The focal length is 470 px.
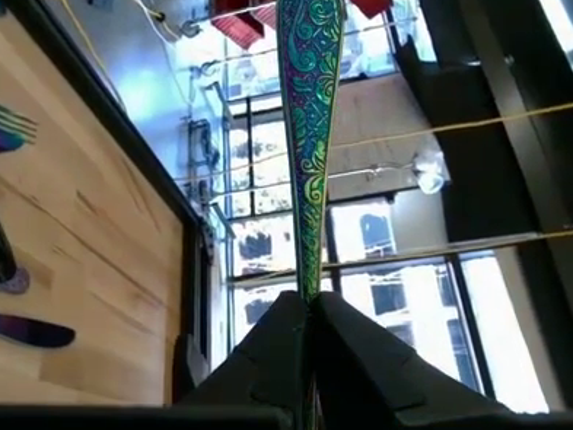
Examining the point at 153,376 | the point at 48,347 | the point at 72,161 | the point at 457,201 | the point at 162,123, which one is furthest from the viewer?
the point at 457,201

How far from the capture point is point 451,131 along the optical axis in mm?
3464

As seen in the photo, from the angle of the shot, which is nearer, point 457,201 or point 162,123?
point 162,123

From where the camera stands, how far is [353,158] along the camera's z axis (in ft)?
11.673

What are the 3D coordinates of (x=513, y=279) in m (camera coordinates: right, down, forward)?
(1.463, 0.419, 3.151)

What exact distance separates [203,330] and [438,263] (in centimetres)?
287.9

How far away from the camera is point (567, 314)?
3.052 m

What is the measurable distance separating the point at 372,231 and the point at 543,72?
160.9 cm

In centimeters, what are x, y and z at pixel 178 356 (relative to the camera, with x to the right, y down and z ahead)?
(-14.3, 18.7, 60.9)

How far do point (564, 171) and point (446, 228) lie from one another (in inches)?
32.03

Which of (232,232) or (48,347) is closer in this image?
(48,347)

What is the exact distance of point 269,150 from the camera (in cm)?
373.6

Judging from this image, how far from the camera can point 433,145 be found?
345.5 cm

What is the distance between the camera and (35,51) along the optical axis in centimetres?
39.7

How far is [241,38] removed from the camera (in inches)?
143.47

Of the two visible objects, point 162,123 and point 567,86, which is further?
point 567,86

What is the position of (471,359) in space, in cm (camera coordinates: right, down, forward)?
(119.1, 93.8, 311.7)

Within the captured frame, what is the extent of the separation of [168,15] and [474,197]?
94.75 inches

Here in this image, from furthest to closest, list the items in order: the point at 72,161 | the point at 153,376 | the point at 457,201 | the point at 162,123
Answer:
the point at 457,201, the point at 162,123, the point at 153,376, the point at 72,161

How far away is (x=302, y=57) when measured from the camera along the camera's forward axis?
9.8 centimetres

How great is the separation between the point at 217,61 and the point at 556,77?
247.7cm

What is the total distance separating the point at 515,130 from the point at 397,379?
3.656 m

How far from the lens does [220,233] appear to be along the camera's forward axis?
3.577 metres
